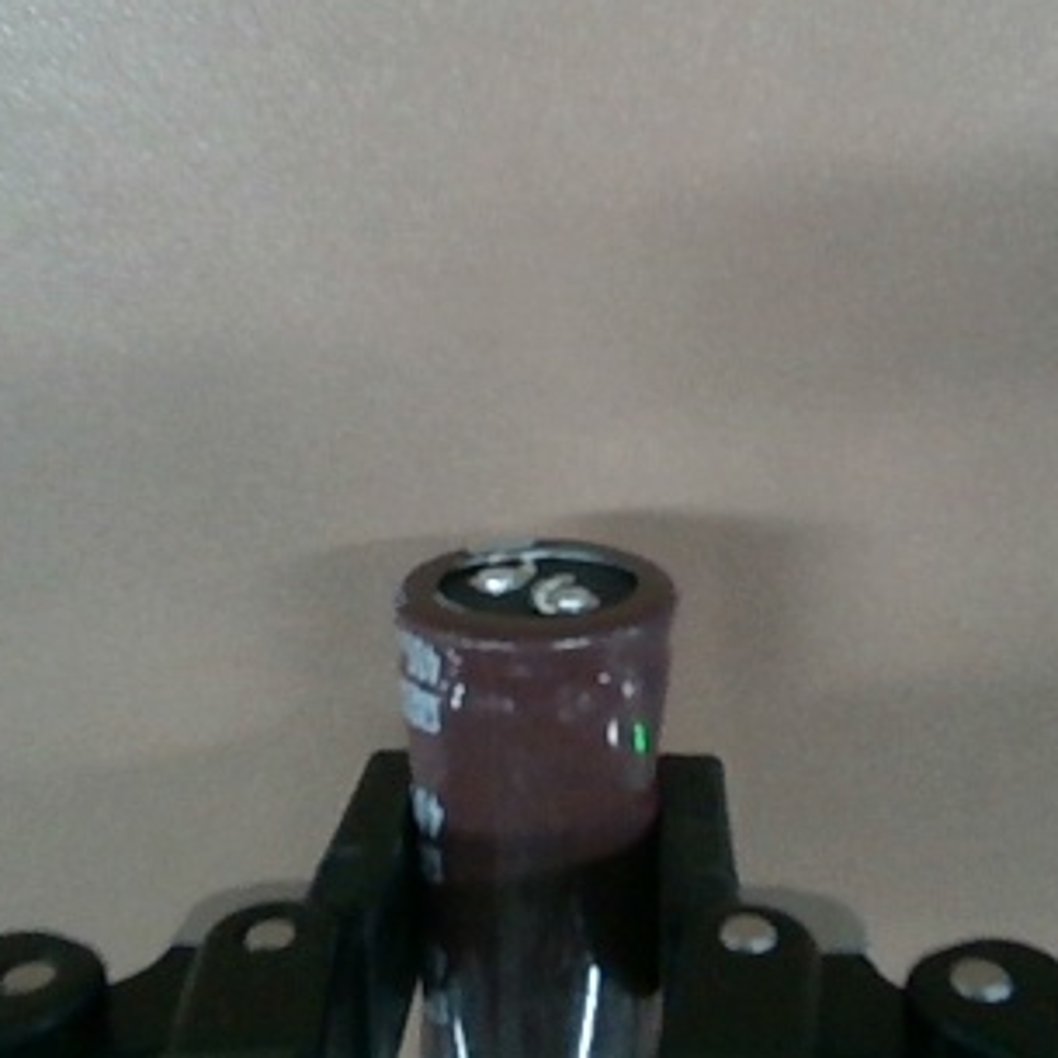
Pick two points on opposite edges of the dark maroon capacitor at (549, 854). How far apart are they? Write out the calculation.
Physical span ≈ 2.3 cm
Endpoints: (420, 848), (645, 859)
Span in the image = √((645 − 420)² + (859 − 848)²) = 225 px
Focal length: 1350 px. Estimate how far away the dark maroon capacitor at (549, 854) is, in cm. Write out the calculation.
Depth = focal length × physical span / span in the image = 1350 × 2.3 / 225 = 13.8 cm
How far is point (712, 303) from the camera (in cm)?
17.4
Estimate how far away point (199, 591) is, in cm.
18.2
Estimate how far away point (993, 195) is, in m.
0.171
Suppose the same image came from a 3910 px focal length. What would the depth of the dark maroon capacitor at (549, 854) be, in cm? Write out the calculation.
Depth = focal length × physical span / span in the image = 3910 × 2.3 / 225 = 40.0 cm
